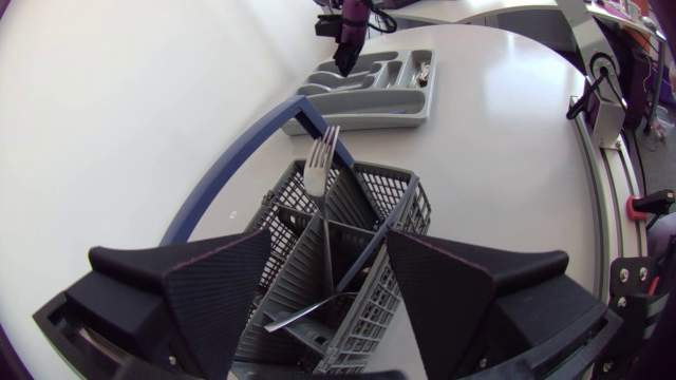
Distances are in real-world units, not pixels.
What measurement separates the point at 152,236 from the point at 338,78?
701 mm

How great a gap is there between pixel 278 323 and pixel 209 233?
0.39 m

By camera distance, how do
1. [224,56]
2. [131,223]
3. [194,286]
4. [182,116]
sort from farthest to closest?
[224,56] → [182,116] → [131,223] → [194,286]

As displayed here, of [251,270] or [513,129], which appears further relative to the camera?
[513,129]

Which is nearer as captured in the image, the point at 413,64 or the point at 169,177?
the point at 413,64

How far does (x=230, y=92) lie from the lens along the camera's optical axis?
0.74m

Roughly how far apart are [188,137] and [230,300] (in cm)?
70.4

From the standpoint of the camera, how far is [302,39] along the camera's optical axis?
3.201 feet

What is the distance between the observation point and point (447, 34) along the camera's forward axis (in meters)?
0.60

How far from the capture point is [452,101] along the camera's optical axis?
0.39 m

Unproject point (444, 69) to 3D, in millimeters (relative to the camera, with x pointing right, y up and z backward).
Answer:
(271, 241, -476)

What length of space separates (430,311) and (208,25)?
890 mm

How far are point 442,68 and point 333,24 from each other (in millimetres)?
273

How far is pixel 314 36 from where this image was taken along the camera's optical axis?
1.03m

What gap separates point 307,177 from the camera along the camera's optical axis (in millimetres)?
189

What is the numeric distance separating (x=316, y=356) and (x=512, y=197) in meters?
0.30

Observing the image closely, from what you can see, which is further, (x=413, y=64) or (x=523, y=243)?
(x=413, y=64)

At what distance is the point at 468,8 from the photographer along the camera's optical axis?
0.70m

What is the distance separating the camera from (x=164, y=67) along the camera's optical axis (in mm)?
534

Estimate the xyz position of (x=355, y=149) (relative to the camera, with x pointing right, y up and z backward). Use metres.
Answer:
(0.049, 0.041, -0.432)

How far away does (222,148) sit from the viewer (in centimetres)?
73.1

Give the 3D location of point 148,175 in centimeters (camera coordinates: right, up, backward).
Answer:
(-50.5, -1.0, -53.5)

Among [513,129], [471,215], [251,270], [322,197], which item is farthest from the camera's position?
[513,129]
